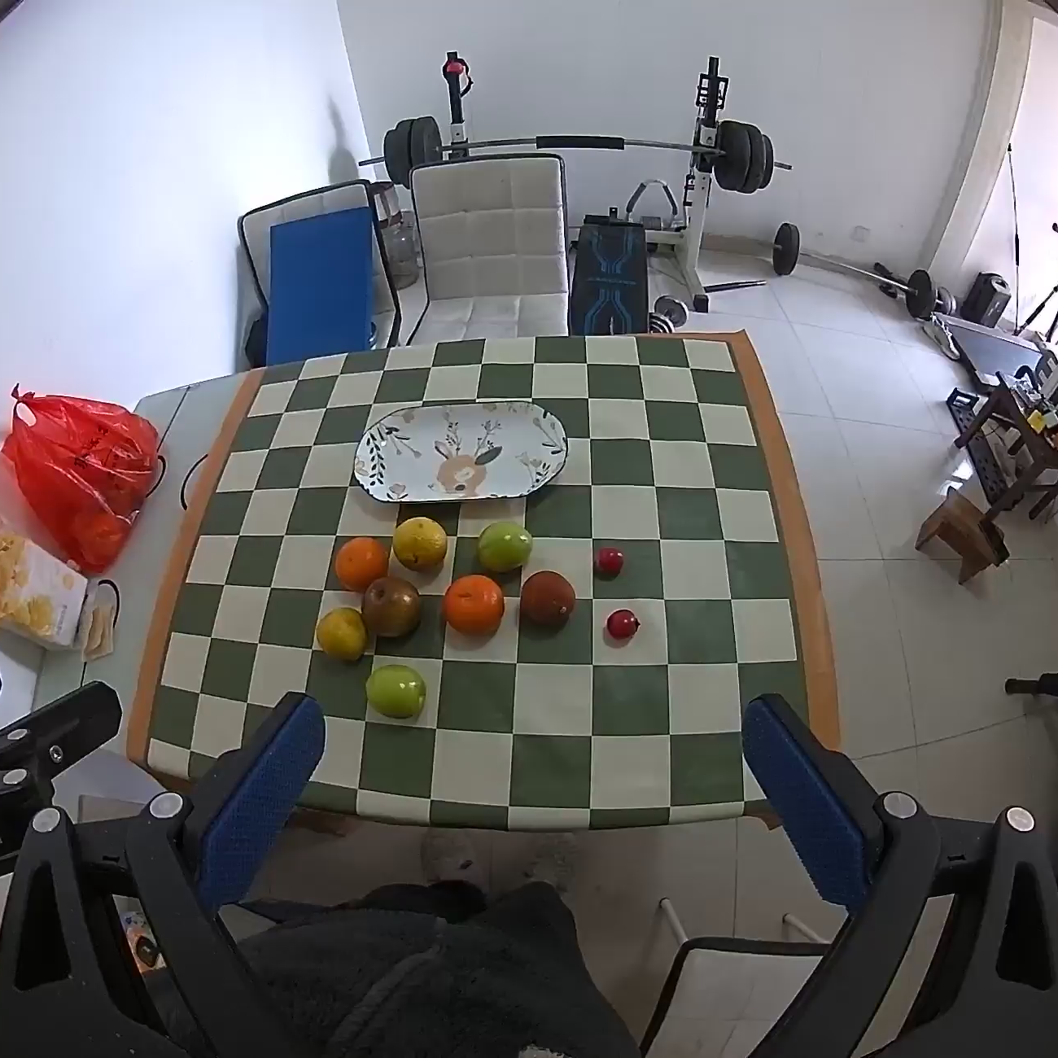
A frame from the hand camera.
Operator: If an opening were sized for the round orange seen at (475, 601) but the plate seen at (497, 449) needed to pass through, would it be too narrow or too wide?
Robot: Too narrow
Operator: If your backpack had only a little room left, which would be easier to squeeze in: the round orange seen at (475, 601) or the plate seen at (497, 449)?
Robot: The round orange
